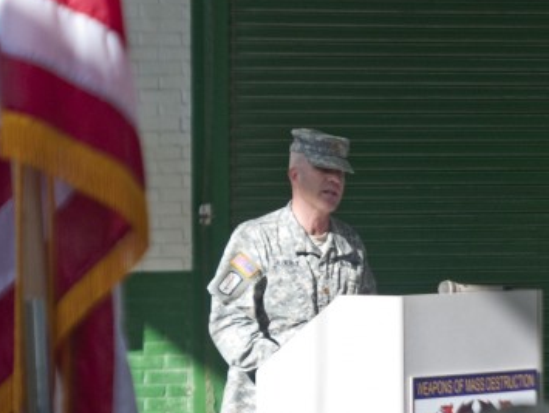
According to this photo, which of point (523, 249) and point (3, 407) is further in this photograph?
point (523, 249)

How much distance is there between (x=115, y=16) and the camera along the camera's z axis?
6.89 m

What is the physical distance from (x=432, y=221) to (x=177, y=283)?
5.32 feet

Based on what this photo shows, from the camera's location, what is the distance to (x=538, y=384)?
10.7 meters

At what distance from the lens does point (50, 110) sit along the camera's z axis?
262 inches

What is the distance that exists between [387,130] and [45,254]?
12.1 meters

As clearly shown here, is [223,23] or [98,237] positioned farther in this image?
[223,23]

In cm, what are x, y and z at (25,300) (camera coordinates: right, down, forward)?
(-51, 19, 658)

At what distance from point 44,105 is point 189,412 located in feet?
38.7

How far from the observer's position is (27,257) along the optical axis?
6619 mm

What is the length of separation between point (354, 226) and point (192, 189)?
1.04 m

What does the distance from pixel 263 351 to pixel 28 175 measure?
615cm

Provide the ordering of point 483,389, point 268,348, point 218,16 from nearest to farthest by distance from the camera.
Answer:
point 483,389, point 268,348, point 218,16

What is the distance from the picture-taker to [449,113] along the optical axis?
19.0 metres

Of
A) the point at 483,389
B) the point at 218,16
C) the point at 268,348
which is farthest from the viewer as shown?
the point at 218,16

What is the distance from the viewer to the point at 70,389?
6.94m

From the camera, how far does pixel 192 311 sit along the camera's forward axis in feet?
60.2

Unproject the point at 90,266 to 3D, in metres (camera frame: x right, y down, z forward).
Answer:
(-0.39, 0.13, 6.80)

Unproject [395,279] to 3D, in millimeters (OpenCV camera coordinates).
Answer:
(703, 424, 18773)

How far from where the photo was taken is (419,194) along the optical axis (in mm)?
18894

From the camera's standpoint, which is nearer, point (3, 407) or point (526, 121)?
point (3, 407)

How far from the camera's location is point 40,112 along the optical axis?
6618 mm

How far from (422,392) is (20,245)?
3719 mm
